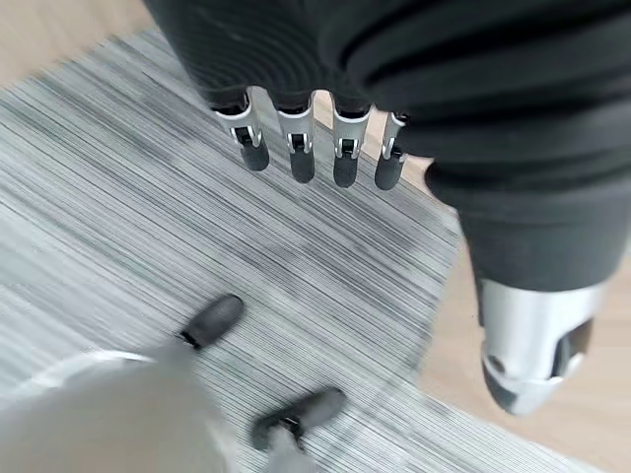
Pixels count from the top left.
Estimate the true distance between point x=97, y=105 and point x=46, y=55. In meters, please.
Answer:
0.122 m
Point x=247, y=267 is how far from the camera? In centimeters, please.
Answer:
61.6 cm
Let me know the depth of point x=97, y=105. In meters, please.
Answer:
0.610 m
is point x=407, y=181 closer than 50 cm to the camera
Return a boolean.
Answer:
false
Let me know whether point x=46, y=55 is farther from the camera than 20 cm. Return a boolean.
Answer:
true
